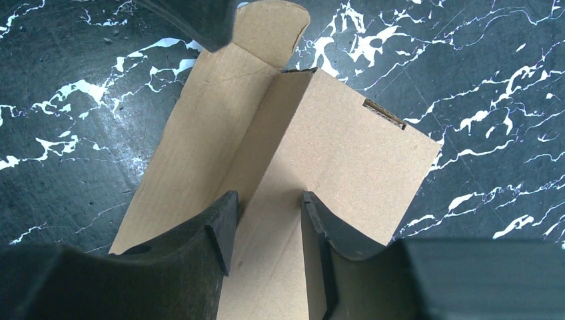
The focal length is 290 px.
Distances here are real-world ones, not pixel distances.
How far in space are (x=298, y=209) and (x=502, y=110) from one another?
0.211 meters

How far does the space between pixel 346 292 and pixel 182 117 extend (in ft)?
0.480

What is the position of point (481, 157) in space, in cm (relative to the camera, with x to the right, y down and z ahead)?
(17.2, -0.5, 24.8)

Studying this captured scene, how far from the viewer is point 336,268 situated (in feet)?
0.188

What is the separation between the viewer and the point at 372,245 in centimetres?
7.6

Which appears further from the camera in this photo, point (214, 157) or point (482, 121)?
point (482, 121)

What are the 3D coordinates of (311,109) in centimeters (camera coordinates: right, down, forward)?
(1.4, -2.6, 13.9)

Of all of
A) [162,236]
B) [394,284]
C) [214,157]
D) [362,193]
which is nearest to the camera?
[394,284]

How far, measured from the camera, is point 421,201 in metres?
0.241

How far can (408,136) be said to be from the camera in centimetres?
15.6

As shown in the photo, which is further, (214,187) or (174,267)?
(214,187)

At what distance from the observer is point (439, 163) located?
0.776 feet

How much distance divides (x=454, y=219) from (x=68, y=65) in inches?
11.98

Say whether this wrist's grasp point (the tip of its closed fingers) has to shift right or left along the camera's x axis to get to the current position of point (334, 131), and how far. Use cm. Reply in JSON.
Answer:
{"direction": "right", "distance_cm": 3.4}

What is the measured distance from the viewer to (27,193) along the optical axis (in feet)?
0.522

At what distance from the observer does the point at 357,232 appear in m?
0.089

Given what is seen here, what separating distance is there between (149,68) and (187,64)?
0.068 feet

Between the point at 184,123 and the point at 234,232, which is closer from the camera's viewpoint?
the point at 234,232

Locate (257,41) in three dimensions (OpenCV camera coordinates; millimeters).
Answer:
(-15, -72, 172)

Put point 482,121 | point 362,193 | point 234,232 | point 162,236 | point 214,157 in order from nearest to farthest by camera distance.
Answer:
point 162,236
point 234,232
point 362,193
point 214,157
point 482,121

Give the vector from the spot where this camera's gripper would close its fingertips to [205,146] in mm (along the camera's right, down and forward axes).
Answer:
(-40, -28, 28)

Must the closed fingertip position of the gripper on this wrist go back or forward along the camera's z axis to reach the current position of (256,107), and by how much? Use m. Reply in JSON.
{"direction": "forward", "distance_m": 0.031}

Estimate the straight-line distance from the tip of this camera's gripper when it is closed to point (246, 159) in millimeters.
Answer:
30

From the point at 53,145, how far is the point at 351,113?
161mm

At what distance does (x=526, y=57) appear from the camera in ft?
0.769

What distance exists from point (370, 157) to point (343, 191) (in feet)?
0.076

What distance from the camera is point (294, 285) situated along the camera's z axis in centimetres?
15.9
